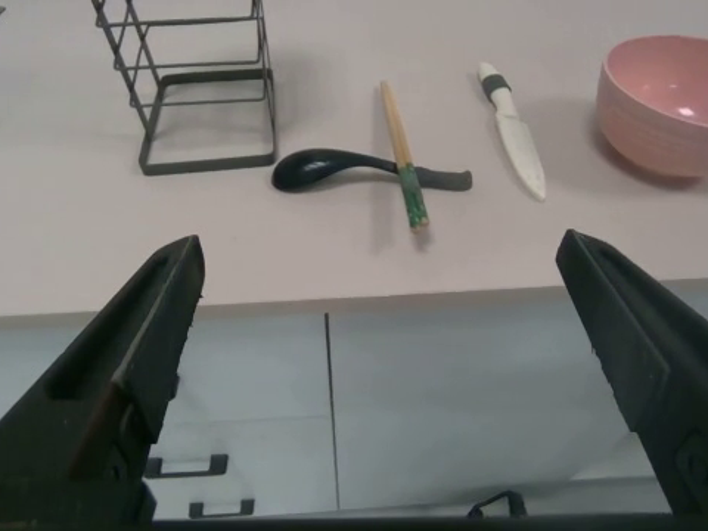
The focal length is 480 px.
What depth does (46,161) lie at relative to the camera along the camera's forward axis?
0.42 m

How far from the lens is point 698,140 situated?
0.36 metres

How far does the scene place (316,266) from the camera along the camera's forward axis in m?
0.35

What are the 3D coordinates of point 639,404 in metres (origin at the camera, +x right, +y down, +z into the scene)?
(0.055, 0.027, 0.093)

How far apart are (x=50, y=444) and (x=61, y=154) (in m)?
0.44

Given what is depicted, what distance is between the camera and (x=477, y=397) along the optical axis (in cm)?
53.1

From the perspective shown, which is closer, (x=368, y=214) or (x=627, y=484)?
(x=368, y=214)

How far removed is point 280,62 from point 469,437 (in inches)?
20.53

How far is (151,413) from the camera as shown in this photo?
90 millimetres

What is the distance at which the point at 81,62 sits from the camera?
54.8 centimetres

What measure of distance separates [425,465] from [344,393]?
310 mm

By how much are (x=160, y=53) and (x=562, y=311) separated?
20.00 inches

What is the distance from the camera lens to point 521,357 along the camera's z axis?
1.510ft

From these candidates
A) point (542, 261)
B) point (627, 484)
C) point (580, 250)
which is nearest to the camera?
point (580, 250)

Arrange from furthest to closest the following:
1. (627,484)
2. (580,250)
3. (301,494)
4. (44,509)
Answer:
(627,484) > (301,494) > (580,250) > (44,509)

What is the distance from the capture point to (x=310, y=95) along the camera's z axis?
50.8cm

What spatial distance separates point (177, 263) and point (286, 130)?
0.38 metres

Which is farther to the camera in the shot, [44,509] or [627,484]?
[627,484]

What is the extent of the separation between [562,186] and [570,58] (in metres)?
0.26

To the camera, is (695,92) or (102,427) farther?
(695,92)

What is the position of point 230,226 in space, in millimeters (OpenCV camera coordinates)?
(-95, -30, 372)

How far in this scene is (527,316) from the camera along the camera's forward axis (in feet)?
1.29

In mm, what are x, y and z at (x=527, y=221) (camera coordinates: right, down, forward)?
(136, -34, 385)
